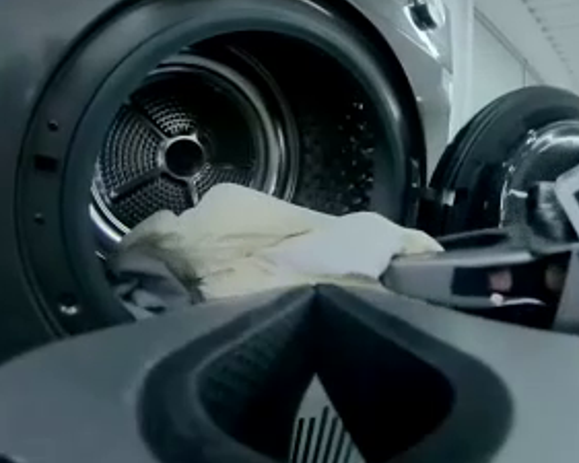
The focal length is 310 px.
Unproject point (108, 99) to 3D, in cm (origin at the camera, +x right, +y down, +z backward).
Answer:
(-14.5, -9.5, -21.0)

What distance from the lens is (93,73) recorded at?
0.645ft

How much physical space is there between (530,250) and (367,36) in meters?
0.302

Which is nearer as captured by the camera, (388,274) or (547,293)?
(547,293)

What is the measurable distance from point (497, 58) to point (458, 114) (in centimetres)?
133.9

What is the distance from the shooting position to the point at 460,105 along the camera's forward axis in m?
1.863

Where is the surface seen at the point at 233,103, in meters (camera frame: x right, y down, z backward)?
(-0.144, -0.313, -0.724)

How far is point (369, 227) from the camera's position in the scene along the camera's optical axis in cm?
22.1

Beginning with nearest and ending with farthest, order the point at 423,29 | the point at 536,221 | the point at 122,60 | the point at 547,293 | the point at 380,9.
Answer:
the point at 547,293, the point at 536,221, the point at 122,60, the point at 380,9, the point at 423,29

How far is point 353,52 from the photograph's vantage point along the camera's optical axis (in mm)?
320

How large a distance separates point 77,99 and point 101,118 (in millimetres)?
24

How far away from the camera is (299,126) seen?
754 millimetres

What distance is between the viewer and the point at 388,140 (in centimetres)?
39.6

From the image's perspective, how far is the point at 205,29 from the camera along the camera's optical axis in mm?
229

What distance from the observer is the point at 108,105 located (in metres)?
0.212

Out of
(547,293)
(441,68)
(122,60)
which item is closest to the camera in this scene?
(547,293)

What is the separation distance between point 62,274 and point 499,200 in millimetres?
481

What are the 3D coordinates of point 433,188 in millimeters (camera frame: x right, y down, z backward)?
(202, -53, -409)

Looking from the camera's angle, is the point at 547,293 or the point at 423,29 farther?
the point at 423,29

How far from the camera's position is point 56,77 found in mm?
183

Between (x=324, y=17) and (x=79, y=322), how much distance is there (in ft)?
1.259

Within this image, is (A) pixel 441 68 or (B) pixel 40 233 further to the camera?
(A) pixel 441 68

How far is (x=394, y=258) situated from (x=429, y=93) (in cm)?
31.3
